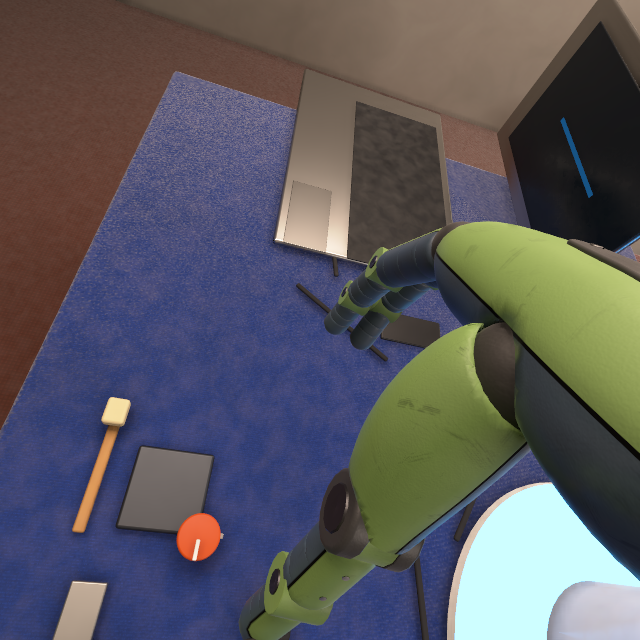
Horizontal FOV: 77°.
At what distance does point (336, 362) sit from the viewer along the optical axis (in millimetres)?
886

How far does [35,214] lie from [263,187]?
46.81 inches

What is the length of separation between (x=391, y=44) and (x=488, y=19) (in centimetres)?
58.3

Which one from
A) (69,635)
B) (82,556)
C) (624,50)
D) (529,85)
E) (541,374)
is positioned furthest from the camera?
(529,85)

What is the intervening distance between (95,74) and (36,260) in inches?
48.26

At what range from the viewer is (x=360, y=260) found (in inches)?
40.07

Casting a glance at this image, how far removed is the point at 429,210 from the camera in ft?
3.90

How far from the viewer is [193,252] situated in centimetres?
91.7

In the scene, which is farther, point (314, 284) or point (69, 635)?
point (314, 284)

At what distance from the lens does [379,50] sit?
8.596ft

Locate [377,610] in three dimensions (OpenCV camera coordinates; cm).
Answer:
(9.8, 49.5, 68.3)

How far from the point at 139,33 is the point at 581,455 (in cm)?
313.6

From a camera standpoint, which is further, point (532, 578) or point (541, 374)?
point (532, 578)

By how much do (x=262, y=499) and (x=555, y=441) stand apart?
2.407 ft

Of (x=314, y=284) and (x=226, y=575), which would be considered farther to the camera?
(x=314, y=284)

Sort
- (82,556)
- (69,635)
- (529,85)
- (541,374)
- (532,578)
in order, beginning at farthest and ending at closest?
(529,85), (532,578), (82,556), (69,635), (541,374)

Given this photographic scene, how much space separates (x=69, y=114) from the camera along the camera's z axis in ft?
6.44

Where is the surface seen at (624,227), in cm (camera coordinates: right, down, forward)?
(68.2, -20.7, 89.7)

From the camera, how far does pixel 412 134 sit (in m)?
1.35

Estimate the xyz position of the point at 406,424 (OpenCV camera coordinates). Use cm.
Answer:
(1.8, 2.2, 8.3)

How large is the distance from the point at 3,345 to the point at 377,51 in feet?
8.76

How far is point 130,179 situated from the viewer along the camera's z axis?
0.96 m

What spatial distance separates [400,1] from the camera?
2.38 m
